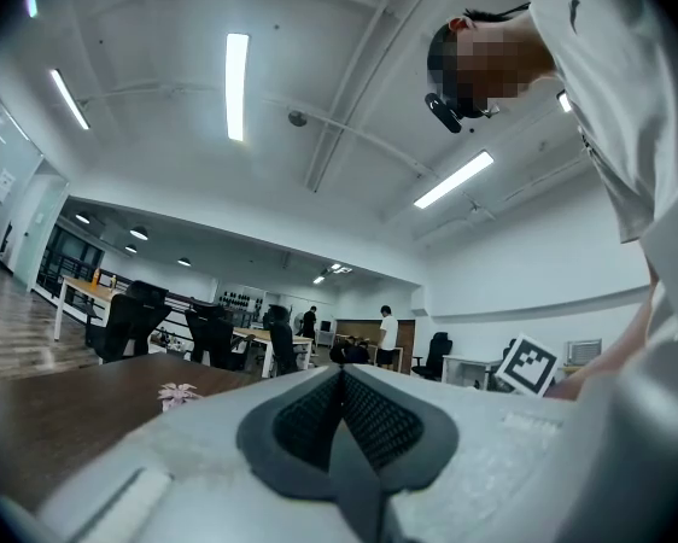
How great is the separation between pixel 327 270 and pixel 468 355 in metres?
3.767

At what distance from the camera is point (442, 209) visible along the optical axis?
2.975m

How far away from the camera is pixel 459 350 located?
2.789m

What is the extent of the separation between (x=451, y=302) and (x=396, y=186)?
2337 millimetres

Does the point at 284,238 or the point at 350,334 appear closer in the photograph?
the point at 284,238

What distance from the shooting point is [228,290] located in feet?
13.558

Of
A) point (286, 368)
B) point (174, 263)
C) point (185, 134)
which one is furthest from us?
point (174, 263)

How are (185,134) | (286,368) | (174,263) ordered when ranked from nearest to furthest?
1. (286,368)
2. (185,134)
3. (174,263)

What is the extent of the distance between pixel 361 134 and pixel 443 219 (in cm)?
234.6

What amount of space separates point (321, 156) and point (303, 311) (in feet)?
12.148

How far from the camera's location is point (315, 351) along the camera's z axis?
4974 mm

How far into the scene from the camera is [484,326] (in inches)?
97.54

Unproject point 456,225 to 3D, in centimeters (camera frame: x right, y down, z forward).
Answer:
(214.9, -84.4, 295.1)

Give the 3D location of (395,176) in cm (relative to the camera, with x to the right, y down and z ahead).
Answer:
(92.2, -154.4, 270.7)

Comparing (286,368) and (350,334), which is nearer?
(286,368)

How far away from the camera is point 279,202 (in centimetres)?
288.8

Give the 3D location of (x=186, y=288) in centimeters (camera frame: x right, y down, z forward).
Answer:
(-379.4, 44.3, 369.8)

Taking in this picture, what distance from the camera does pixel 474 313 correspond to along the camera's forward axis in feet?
8.608

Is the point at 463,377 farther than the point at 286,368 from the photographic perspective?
Yes

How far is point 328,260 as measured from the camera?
10.065 feet

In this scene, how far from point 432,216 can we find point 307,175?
246.0cm

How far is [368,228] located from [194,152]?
11.861 ft

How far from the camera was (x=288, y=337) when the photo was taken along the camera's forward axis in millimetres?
1392
